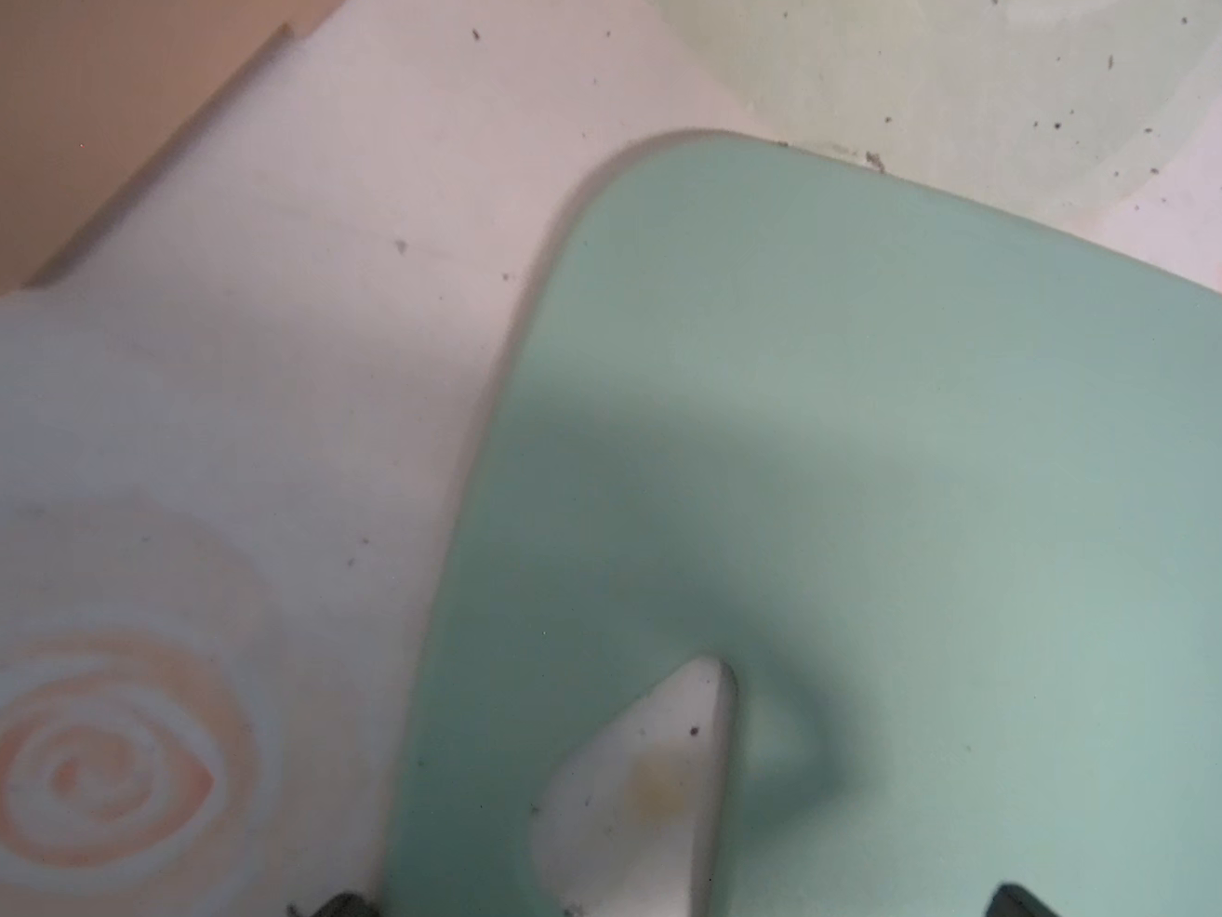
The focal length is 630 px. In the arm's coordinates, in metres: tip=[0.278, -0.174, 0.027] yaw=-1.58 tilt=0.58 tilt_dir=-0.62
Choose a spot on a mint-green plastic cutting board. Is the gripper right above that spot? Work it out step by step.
Mint-green plastic cutting board: pixel (1122, 591)
Going straight down, the gripper lands at: (658, 839)
Gap right in the picture ≈ 0.103 m
Gap up in the picture ≈ 0.036 m
Picture right, in the arm's axes = (cos(yaw), sin(yaw)) = (cos(-1.58), sin(-1.58)) = (-0.009, -1.000)
Picture up, in the arm's axes = (-sin(yaw), cos(yaw)) = (1.000, -0.009)
Move = gap right × picture right + gap up × picture up = 0.103 × (-0.009, -1.000) + 0.036 × (1.000, -0.009) = (0.035, -0.103) m
New position = tip + move = (0.278, -0.174) + (0.035, -0.103) = (0.313, -0.277) m
Distance to move = √(0.035² + (-0.103)²) = 0.109 m
Lined up (within 0.02 m)? 0.109 ≥ 0.02, so no
